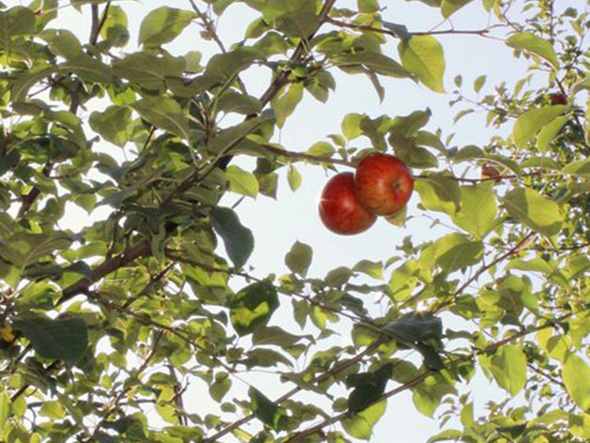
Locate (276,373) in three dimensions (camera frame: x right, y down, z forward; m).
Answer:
(-0.04, 0.34, 2.14)

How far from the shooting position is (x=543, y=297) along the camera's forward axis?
120 inches

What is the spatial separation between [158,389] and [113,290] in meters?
0.43

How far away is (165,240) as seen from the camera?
204 cm

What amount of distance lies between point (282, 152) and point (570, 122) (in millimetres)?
4481

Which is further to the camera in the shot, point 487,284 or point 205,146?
point 487,284

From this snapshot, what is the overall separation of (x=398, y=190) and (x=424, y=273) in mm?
223

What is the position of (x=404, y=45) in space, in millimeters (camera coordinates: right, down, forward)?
(188, -305, 1700)

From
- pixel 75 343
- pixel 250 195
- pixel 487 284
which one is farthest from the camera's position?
pixel 487 284

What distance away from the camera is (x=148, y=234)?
1.88 m

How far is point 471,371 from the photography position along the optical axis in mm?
2341

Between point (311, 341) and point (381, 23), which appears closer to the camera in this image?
point (381, 23)

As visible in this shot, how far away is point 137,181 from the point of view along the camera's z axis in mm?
1742

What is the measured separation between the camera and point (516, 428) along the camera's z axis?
2.24 m

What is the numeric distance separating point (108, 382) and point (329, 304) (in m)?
1.10

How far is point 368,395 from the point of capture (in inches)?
79.2

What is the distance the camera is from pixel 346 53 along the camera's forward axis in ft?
5.50

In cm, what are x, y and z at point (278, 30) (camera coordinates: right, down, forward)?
(-3, -34, 170)

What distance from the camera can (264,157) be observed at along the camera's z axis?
6.25ft

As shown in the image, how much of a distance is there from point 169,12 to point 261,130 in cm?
30

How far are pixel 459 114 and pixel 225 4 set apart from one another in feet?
12.3

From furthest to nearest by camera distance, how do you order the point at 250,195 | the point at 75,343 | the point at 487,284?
the point at 487,284 → the point at 250,195 → the point at 75,343

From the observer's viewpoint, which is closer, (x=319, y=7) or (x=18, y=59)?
(x=319, y=7)
